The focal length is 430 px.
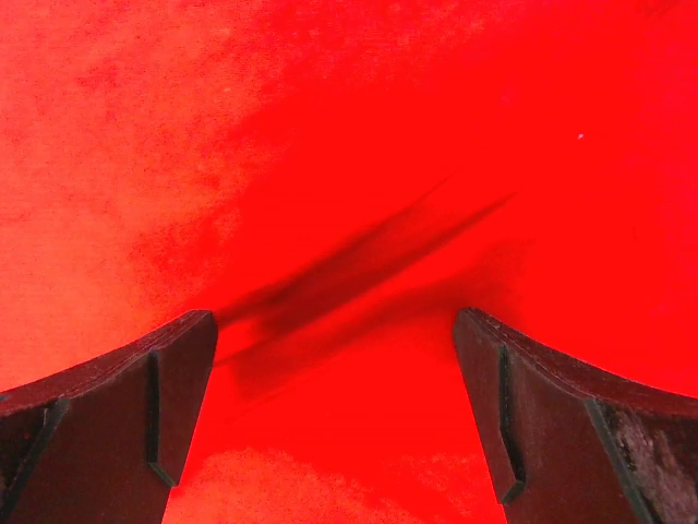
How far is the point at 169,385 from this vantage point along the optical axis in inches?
4.40

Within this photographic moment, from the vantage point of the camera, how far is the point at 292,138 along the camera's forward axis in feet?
0.461

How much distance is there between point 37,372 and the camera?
7.18 inches

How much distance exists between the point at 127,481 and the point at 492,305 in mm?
116

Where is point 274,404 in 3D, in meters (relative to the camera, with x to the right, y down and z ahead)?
(-0.031, 0.055, 0.168)

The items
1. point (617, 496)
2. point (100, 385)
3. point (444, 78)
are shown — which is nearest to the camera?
point (617, 496)

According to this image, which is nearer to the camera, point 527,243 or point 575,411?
point 575,411

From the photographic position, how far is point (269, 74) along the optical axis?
0.446ft

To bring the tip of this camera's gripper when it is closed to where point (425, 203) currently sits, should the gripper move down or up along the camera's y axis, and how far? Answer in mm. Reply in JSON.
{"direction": "up", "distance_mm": 39}

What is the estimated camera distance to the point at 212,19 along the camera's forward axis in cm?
13.4

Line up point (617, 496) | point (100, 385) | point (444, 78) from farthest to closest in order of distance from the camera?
1. point (444, 78)
2. point (100, 385)
3. point (617, 496)

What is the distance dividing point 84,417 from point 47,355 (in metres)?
0.130

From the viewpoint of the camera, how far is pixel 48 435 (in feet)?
0.225

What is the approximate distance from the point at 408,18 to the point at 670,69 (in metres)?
0.074

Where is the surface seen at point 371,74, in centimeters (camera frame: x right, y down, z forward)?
(0.6, -5.8, 13.0)

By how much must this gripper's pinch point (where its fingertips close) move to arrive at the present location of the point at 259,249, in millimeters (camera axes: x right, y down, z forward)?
(-27, -25, 4)

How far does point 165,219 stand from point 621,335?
0.538 ft

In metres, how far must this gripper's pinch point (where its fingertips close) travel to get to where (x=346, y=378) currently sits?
0.026

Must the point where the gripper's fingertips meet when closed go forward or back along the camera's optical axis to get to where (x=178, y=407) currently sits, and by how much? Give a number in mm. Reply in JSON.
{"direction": "back", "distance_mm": 32}

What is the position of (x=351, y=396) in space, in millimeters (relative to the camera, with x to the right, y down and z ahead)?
(0, 50, 162)

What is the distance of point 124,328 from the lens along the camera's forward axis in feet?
0.554

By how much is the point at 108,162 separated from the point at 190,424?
0.098 meters

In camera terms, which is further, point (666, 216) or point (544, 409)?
point (666, 216)

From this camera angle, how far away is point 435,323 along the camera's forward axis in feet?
0.494

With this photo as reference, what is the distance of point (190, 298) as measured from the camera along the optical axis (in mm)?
161

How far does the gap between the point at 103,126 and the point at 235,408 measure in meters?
0.117

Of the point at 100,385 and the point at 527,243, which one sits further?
the point at 527,243
